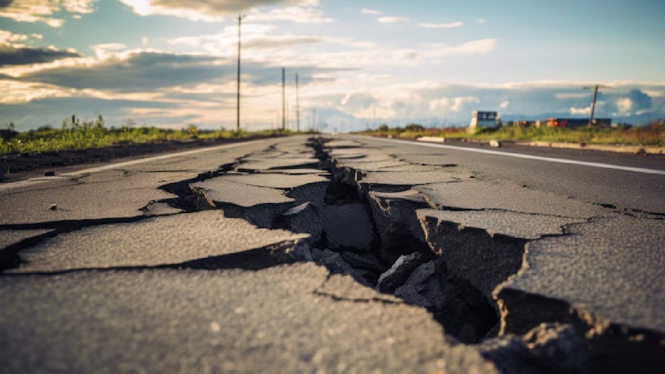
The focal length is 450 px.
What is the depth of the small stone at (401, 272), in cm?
217.0
